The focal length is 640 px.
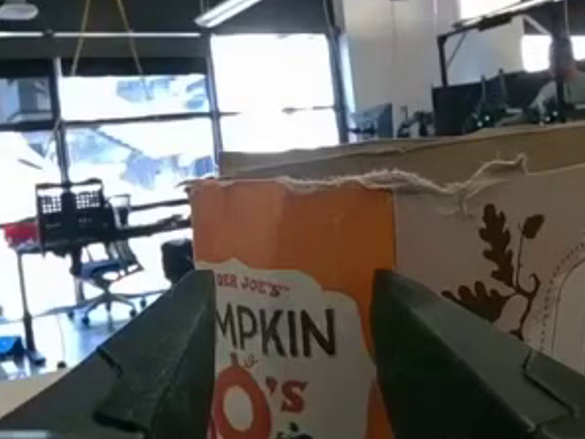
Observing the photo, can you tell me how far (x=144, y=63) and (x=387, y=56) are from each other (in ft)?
6.023

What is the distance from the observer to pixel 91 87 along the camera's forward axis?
14.502ft

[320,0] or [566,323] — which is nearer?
[566,323]

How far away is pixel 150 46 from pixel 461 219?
4.773m

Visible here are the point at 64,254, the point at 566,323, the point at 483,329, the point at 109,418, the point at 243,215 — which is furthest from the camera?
the point at 64,254

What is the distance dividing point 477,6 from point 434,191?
520.6 centimetres

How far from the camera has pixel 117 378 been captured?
0.068 m

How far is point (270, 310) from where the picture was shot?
11.3cm

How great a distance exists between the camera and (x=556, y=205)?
0.423ft

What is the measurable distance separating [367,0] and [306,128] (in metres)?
1.085

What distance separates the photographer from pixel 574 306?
139 mm

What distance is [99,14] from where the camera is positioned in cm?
445.5

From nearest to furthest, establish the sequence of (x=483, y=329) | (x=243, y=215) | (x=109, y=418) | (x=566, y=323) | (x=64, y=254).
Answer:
(x=109, y=418)
(x=483, y=329)
(x=243, y=215)
(x=566, y=323)
(x=64, y=254)

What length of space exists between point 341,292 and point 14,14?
4.612 metres

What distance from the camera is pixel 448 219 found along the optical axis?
0.117 meters

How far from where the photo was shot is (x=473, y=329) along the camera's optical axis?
8.4 cm

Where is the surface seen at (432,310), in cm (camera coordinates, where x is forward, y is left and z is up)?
(8.9, -1.9, -1.2)

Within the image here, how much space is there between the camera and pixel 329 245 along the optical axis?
110mm

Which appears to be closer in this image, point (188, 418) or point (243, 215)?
point (188, 418)

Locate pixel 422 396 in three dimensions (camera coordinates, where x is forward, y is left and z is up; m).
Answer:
(0.086, -0.017, -0.023)

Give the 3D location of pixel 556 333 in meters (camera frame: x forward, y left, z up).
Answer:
(0.138, -0.054, -0.024)

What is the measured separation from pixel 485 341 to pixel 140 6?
4.885 meters

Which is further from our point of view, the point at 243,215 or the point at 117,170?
the point at 117,170
